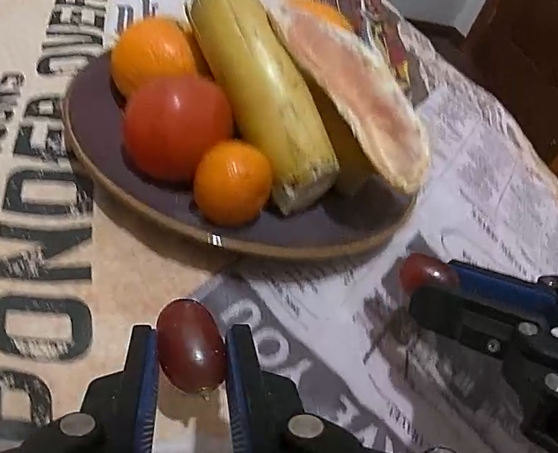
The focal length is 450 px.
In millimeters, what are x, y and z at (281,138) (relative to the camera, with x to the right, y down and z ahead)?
(2, -37, 188)

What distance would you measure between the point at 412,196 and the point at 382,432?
0.121 meters

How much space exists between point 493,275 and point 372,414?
7.3cm

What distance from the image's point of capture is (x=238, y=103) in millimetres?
194

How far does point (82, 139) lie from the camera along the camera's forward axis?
0.602 feet

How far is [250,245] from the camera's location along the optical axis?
17.2 cm

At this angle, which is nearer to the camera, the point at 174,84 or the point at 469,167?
the point at 174,84

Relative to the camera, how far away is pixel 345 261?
217mm

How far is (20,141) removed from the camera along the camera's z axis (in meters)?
0.190

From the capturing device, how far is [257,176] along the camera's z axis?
0.181 meters

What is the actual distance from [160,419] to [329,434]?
0.287 ft

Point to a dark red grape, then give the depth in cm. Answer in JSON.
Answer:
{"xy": [189, 354], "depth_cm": 11.4}

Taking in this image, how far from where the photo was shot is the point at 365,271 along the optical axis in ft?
0.718

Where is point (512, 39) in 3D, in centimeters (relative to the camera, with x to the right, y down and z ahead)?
(114.0, -85.3, 179.8)

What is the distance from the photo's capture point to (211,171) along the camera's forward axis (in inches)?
6.84

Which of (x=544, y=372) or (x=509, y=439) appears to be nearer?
(x=544, y=372)

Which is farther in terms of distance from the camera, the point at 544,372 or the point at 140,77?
the point at 140,77

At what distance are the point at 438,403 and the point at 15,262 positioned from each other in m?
0.193
